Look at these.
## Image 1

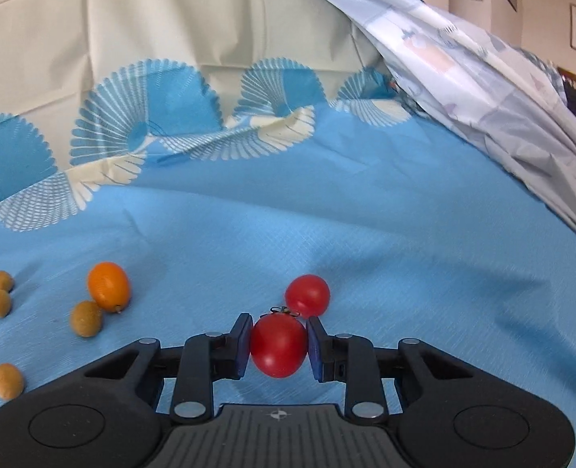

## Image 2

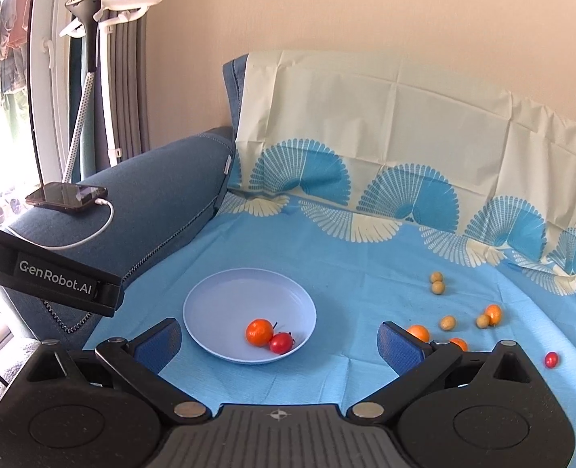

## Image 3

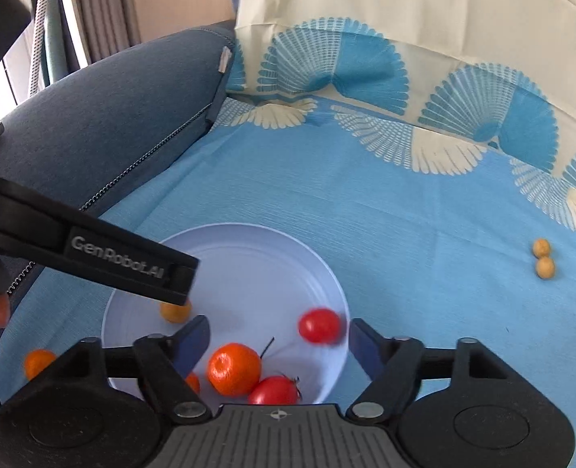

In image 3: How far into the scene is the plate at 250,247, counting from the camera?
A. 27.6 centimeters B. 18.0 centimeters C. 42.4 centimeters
A. 27.6 centimeters

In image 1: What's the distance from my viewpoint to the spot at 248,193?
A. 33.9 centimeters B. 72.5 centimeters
A. 33.9 centimeters

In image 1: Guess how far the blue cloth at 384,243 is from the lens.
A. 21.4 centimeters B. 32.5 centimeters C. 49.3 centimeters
A. 21.4 centimeters

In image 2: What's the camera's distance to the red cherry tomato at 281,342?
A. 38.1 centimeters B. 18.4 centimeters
A. 38.1 centimeters

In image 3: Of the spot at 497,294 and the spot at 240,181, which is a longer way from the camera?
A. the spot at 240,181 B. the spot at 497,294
A. the spot at 240,181

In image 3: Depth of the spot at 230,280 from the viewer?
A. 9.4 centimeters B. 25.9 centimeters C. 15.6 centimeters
B. 25.9 centimeters

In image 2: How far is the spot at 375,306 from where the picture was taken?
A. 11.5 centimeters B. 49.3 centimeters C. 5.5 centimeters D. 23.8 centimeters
B. 49.3 centimeters

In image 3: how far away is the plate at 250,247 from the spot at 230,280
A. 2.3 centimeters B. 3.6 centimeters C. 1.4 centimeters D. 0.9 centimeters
B. 3.6 centimeters

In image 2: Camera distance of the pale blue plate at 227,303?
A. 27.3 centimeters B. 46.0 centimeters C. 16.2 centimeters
B. 46.0 centimeters

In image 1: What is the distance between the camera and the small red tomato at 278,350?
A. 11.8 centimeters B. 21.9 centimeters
A. 11.8 centimeters

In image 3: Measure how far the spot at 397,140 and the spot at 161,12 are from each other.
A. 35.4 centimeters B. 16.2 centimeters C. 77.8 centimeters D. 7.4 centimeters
C. 77.8 centimeters

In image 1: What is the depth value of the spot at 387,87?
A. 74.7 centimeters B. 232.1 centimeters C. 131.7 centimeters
A. 74.7 centimeters

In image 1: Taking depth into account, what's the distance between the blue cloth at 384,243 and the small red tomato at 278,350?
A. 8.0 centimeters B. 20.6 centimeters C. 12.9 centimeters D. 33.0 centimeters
C. 12.9 centimeters

